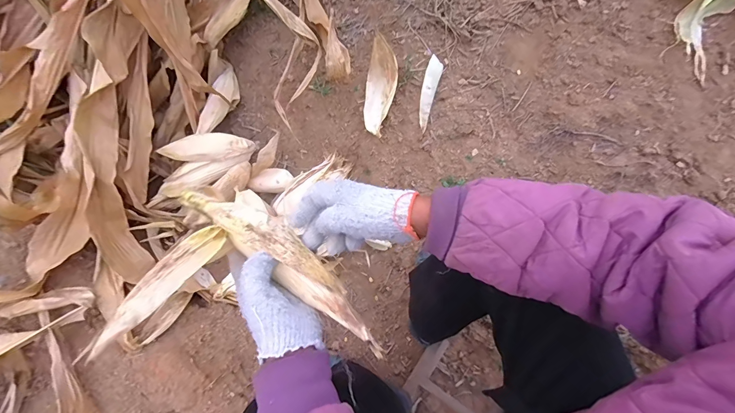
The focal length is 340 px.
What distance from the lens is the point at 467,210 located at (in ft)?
1.008

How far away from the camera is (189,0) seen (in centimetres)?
81.6

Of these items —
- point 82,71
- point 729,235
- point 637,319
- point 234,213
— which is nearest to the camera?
point 729,235

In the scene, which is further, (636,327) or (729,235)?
(636,327)

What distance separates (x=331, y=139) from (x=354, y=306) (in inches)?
15.94

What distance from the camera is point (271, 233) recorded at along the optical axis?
0.358 meters

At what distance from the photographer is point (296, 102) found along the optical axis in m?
0.846

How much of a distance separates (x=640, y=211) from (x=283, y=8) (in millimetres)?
642

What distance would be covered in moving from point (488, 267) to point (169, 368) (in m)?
0.588

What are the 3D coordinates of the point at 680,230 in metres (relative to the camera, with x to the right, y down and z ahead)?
(0.236, 0.018, 0.257)

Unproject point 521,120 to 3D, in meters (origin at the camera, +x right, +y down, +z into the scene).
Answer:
(0.316, -0.176, 0.698)

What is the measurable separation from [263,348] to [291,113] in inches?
26.16

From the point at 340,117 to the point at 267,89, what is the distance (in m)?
0.235

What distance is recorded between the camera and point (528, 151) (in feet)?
2.263

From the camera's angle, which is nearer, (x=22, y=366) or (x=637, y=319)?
(x=637, y=319)

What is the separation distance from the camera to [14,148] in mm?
695

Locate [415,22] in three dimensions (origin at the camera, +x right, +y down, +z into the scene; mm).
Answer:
(109, -418, 774)

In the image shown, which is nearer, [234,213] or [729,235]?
[729,235]

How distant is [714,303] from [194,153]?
33.55 inches

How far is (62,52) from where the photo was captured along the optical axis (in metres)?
0.672

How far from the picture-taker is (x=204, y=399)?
1.976 ft

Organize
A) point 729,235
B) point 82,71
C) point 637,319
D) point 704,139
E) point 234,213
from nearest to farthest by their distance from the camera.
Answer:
point 729,235 → point 637,319 → point 234,213 → point 704,139 → point 82,71

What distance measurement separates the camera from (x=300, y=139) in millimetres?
859
